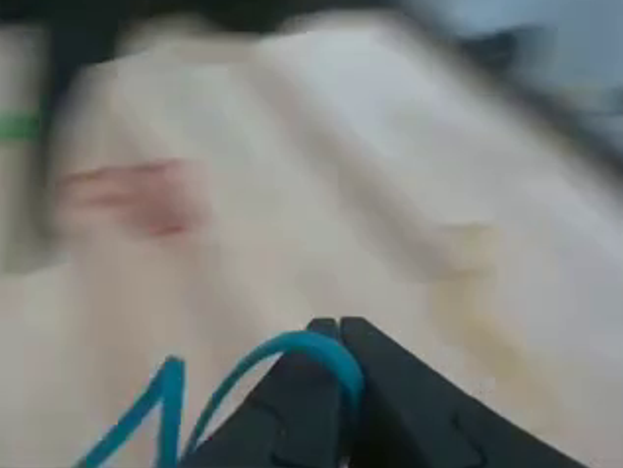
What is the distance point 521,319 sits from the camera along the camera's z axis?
1.165 ft

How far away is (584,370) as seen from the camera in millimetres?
333

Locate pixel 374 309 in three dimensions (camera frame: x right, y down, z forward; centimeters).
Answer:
(3.3, 4.0, 33.8)

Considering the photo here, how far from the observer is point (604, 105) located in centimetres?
309.5

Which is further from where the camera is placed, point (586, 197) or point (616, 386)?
point (586, 197)

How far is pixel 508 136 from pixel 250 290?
295 mm

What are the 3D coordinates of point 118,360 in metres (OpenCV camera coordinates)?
(-0.087, 0.057, 0.281)

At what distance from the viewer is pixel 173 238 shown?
1.153ft

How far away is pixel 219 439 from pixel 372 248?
12.48 inches

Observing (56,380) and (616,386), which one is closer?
(56,380)

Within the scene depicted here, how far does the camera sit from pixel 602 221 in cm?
45.0

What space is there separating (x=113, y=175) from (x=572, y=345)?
281 mm

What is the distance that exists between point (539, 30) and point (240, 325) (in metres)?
3.317

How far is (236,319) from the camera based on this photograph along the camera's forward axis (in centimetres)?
31.4

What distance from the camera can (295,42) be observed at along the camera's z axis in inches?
23.70

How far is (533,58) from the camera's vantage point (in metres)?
3.207

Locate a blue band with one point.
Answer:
(217, 396)

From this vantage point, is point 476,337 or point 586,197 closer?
point 476,337
